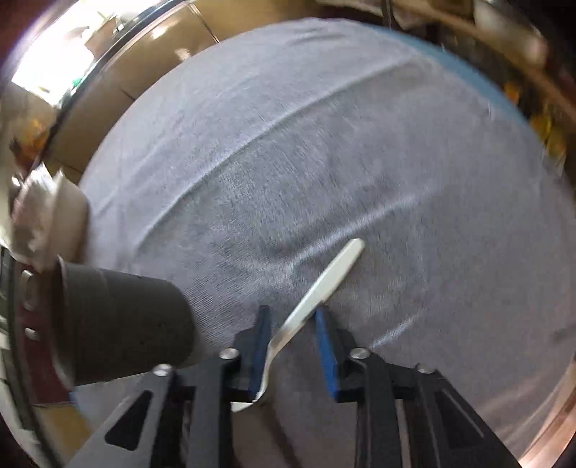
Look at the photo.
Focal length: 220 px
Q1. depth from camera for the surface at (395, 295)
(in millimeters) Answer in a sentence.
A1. The surface at (395, 295) lies at roughly 118 millimeters from the camera.

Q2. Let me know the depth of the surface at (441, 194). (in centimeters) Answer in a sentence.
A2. The distance from the camera to the surface at (441, 194) is 11.9 centimeters.

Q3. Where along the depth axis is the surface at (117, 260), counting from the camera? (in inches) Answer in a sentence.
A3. The surface at (117, 260) lies at roughly 7.8 inches from the camera.

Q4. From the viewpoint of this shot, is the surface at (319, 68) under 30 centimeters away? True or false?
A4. True.

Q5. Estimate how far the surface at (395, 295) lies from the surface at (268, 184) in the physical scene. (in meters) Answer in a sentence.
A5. The 3D distance between the surface at (268, 184) and the surface at (395, 295) comes to 0.114 meters.

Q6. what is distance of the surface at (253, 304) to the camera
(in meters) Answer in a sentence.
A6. From the lens, the surface at (253, 304) is about 0.142 meters away.

